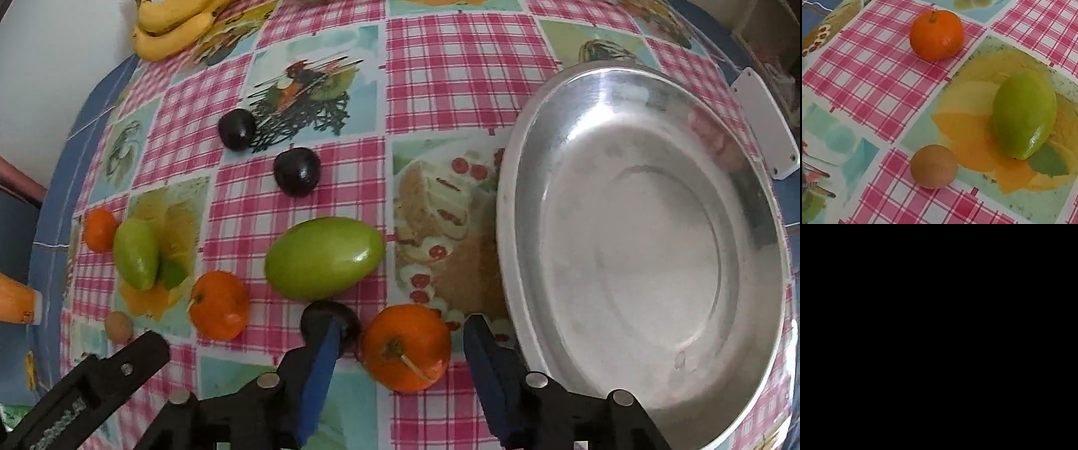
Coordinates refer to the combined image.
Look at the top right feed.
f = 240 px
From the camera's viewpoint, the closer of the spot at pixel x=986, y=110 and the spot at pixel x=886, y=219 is the spot at pixel x=886, y=219.
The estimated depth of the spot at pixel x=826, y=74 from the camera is 19.1 cm.
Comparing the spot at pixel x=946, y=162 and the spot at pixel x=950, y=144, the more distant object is the spot at pixel x=950, y=144.
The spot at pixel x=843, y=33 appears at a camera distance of 21.3 cm.
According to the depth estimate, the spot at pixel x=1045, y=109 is 12.6 cm from the camera.
